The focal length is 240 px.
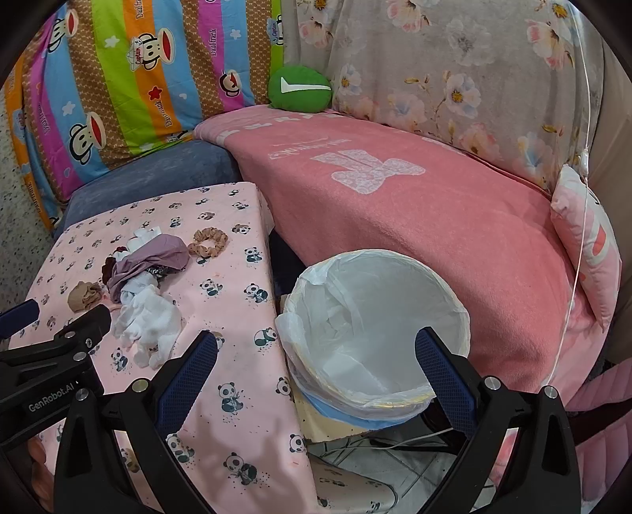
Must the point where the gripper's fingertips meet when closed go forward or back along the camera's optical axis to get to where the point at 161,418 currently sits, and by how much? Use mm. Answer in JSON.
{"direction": "back", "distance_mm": 73}

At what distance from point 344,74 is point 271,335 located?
122.0cm

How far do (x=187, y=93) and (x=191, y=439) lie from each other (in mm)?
1227

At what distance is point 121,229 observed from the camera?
43.2 centimetres

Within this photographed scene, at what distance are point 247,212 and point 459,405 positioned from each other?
480 mm

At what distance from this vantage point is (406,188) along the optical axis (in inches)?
19.54

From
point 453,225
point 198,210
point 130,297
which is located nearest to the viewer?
point 130,297

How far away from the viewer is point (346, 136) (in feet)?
2.497

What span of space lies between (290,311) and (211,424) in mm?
163

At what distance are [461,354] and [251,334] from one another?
26.4 cm

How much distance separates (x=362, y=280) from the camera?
414 millimetres

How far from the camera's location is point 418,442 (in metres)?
0.715

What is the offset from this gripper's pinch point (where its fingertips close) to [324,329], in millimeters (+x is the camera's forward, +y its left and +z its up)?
(315, -12, -80)

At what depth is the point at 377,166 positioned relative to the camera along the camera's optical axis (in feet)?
1.872

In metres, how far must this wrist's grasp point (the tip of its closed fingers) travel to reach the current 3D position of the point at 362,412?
0.153

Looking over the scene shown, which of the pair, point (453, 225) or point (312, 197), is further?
point (312, 197)

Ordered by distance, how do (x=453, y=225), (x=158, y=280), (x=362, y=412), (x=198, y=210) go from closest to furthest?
(x=362, y=412) < (x=158, y=280) < (x=453, y=225) < (x=198, y=210)

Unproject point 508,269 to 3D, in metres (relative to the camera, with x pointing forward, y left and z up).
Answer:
(0.329, -0.329, -0.005)

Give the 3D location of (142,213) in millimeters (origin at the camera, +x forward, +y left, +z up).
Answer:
(475, 426, 128)

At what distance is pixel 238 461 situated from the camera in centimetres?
17.6

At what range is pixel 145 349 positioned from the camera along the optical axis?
24.1 cm

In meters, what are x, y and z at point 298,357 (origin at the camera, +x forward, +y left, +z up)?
(0.255, 0.021, -0.099)

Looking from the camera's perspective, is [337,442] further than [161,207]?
Yes

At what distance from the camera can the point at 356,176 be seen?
1.680ft

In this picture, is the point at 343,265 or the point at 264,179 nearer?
the point at 343,265

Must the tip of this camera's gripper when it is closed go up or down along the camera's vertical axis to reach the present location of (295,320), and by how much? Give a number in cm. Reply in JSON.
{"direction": "down", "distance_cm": 2.7}

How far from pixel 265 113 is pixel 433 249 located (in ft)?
3.557
